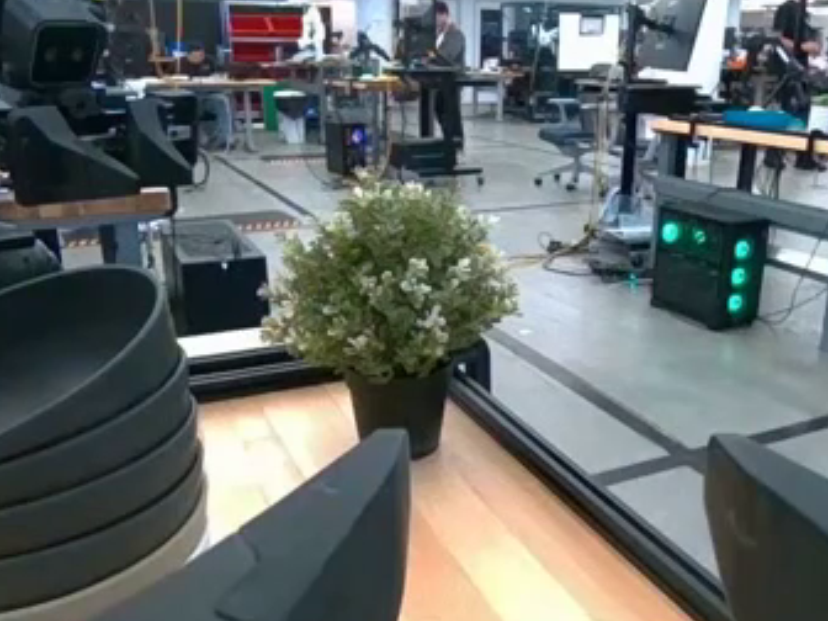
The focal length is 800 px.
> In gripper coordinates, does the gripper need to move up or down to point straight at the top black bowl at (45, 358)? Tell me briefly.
It's down in the gripper's frame.
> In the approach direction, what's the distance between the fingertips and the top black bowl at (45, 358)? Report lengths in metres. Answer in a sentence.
Counting only the direction the gripper points, the top black bowl at (45, 358) is ahead of the jaw tips by 0.274 metres.
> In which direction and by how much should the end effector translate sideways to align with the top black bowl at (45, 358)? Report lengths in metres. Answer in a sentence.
Seen from the wrist camera, the top black bowl at (45, 358) is offset from the fingertips by 0.230 metres left.
